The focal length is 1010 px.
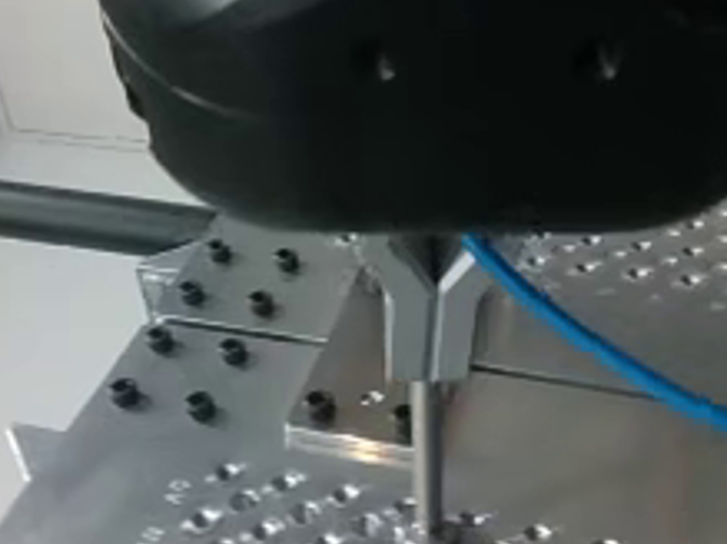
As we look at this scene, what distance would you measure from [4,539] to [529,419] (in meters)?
0.17

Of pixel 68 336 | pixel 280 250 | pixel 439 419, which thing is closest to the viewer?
pixel 439 419

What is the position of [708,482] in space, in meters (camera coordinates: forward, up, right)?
(0.314, -0.066, 0.107)

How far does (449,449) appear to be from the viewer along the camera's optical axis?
33.0 centimetres

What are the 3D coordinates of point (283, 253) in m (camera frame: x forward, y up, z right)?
(0.419, 0.008, -0.033)

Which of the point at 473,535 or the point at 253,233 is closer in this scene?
the point at 473,535

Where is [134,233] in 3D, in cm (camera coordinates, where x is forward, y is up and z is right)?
(50.4, 1.9, -11.5)

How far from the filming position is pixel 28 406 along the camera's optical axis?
4.462ft

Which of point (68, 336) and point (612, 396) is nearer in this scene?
point (612, 396)

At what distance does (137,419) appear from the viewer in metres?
0.35

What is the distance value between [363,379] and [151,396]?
0.08 meters

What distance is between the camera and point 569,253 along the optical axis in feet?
1.36

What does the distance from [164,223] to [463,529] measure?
0.26 m

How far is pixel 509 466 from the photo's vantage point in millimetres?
323

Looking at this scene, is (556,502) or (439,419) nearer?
(439,419)

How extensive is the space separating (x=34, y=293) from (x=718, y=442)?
1369 millimetres

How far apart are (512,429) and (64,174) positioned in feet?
5.27

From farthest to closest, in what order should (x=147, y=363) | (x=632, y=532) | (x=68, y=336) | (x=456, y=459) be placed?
(x=68, y=336) → (x=147, y=363) → (x=456, y=459) → (x=632, y=532)

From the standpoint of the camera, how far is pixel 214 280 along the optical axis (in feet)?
1.34

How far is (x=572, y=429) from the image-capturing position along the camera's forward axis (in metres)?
0.34

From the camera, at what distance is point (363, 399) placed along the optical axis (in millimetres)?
344

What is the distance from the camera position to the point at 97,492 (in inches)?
12.62

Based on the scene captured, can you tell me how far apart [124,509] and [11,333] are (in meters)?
1.25
